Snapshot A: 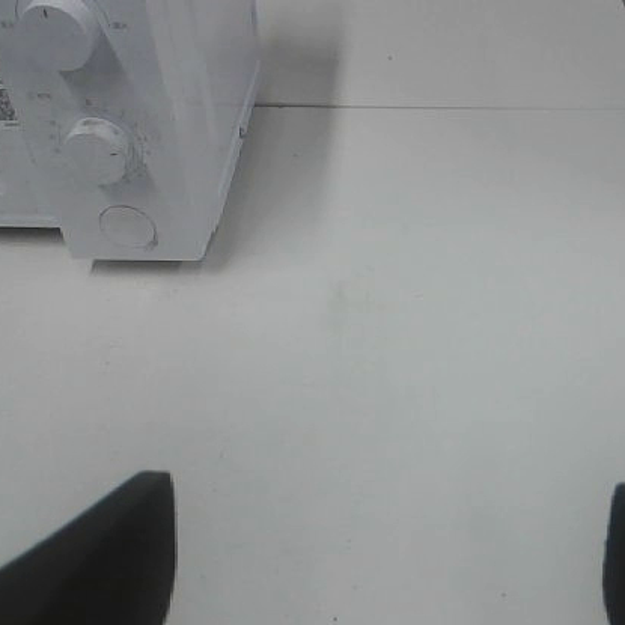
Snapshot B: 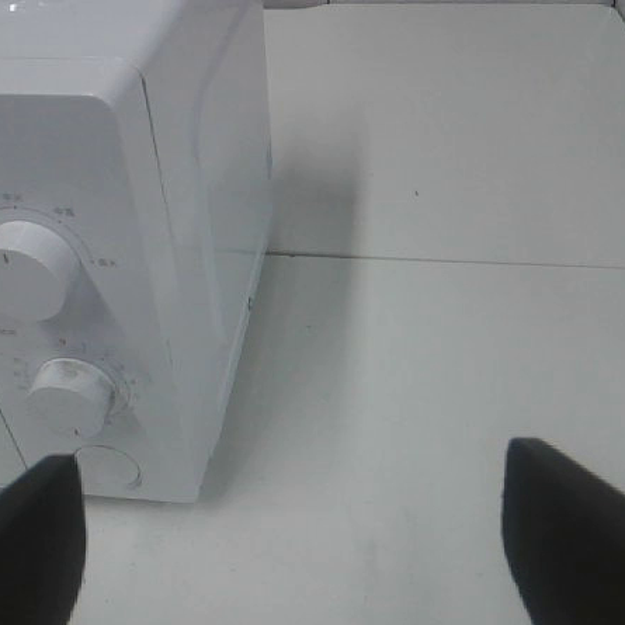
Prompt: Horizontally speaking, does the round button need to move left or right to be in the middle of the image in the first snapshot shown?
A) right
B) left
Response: A

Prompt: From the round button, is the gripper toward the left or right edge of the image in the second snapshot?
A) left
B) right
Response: B

